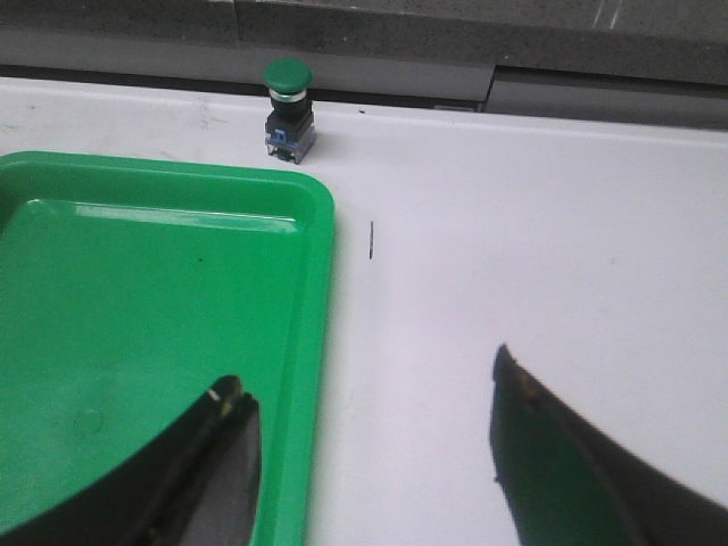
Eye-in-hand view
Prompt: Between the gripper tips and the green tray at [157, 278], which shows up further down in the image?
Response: The gripper tips are further down in the image.

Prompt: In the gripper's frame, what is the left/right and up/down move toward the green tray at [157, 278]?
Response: The in-plane displacement from the gripper axis to the green tray at [157, 278] amounts to 0.146 m to the left and 0.078 m down.

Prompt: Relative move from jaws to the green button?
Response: About 0.061 m to the left, 0.051 m up and 0.346 m forward.

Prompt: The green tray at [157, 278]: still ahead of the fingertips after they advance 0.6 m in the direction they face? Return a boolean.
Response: False

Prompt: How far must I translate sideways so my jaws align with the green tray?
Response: Estimate: 0.146 m to the left.

